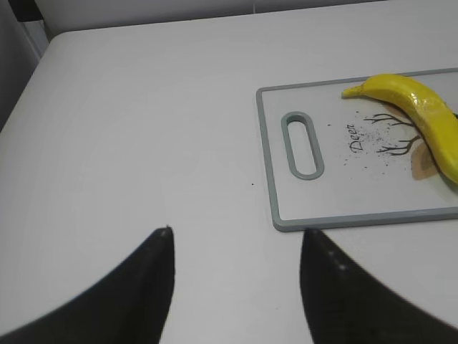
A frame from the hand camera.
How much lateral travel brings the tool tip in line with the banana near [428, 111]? 22.5 cm right
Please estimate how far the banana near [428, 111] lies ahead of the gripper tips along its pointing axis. 30.6 cm
